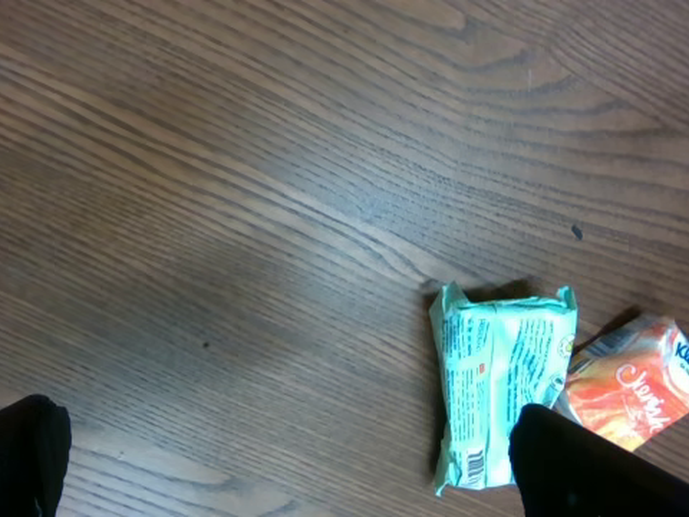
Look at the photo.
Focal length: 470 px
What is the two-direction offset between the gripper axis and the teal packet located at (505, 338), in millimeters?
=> 114 mm to the right, then 69 mm down
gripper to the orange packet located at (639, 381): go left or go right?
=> Right
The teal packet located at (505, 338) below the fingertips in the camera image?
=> No
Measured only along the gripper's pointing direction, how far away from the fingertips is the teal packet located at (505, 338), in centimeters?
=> 12.6 cm
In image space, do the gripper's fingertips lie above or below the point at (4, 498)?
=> Above
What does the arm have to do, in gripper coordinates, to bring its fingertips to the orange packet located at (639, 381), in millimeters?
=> 191 mm to the right, then 96 mm down, then 124 mm forward
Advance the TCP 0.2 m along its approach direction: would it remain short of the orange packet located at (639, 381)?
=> No
